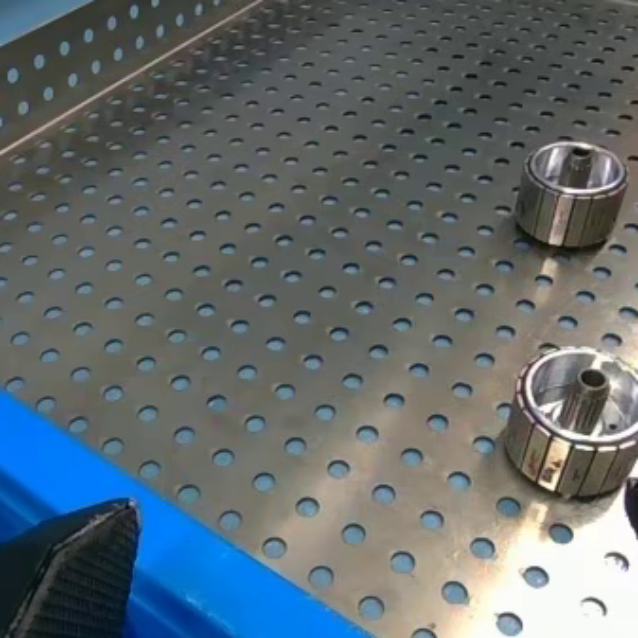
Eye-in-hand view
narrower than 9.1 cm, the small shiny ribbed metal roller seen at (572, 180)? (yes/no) Yes.
